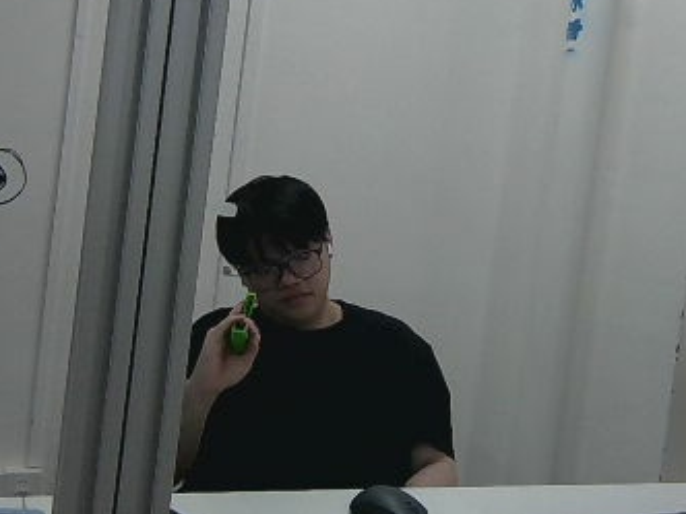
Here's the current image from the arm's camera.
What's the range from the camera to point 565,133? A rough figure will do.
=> 259cm
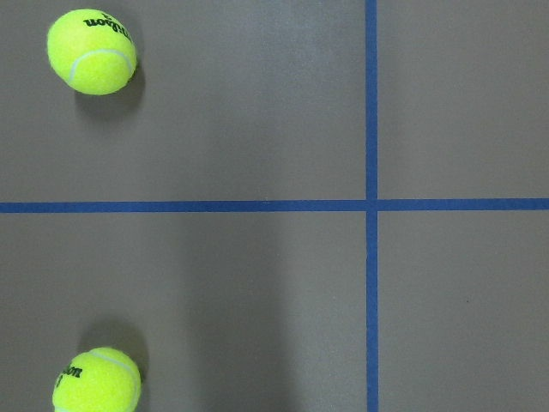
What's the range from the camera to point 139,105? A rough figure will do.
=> 37cm
